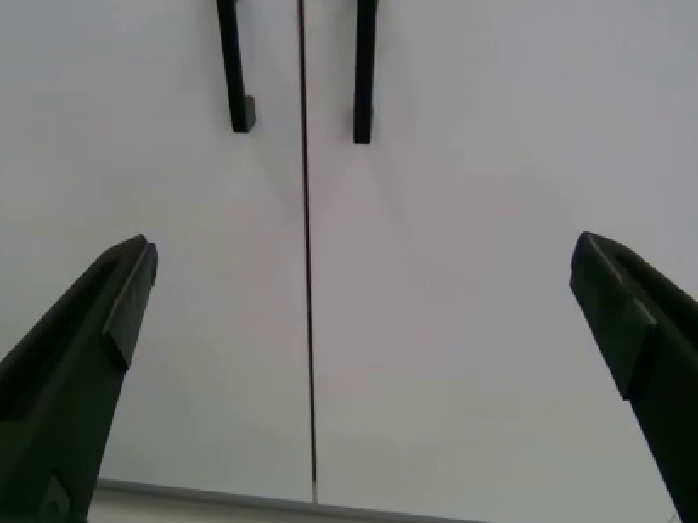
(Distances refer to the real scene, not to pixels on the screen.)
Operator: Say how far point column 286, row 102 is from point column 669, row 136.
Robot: 25 cm.
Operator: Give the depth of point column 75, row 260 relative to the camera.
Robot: 47 cm.
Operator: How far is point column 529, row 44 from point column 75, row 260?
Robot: 39 cm.
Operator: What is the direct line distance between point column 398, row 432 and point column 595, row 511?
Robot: 26 cm.
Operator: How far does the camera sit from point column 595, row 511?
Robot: 64 cm.
